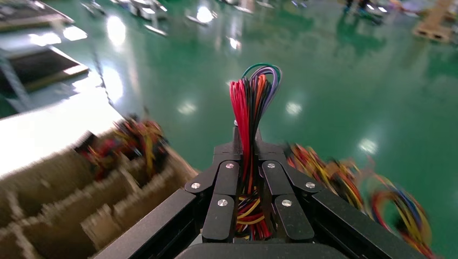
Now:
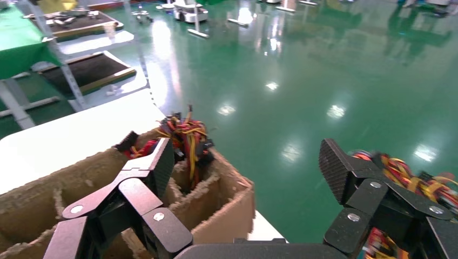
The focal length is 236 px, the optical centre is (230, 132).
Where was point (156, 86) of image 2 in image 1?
[111, 84]
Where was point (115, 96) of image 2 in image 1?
[65, 95]
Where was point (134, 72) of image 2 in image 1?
[86, 70]
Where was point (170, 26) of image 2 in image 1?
[125, 21]
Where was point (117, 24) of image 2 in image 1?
[65, 18]
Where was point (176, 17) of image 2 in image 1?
[132, 12]
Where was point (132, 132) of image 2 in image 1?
[89, 132]
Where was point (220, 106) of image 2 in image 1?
[180, 105]
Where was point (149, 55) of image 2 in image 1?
[103, 51]
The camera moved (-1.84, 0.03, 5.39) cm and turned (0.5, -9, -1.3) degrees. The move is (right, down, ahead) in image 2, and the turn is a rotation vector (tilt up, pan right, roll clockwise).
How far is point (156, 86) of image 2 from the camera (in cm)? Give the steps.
Match in image 1: (111, 84)
Lens distortion: small
Corrected for the turn = (111, 84) rotated by (-0.5, 9, 1.3) degrees = (156, 87)
Shift in y = 87 − 86 = 1 px, too small to triangulate
Depth ≈ 268.5 cm
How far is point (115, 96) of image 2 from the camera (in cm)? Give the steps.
Match in image 1: (65, 95)
Lens distortion: small
Corrected for the turn = (65, 95) rotated by (-0.5, 9, 1.3) degrees = (116, 97)
Shift in x = 116 − 115 = 1 px, too small to triangulate
Depth ≈ 171.9 cm
